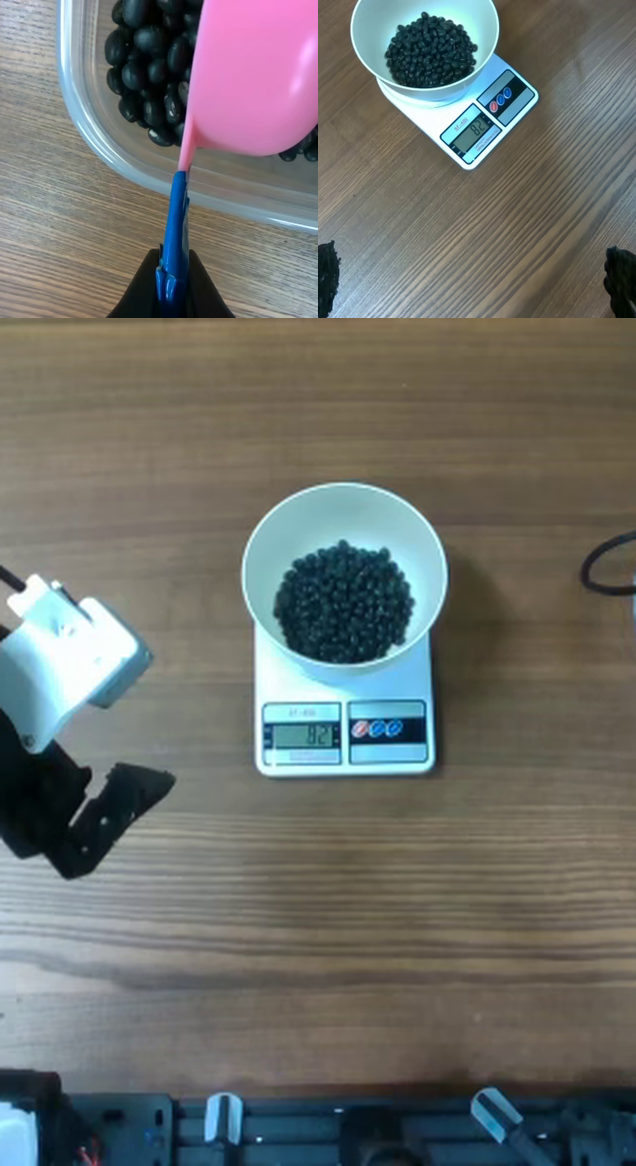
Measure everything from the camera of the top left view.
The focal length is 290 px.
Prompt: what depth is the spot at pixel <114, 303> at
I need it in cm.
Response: 20.6 cm

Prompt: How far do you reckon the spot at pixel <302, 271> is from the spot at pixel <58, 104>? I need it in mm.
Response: 179 mm

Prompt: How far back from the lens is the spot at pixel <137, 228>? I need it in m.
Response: 0.184 m

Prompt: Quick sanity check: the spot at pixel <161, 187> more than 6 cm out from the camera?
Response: Yes

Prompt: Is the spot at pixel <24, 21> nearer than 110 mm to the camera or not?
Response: No

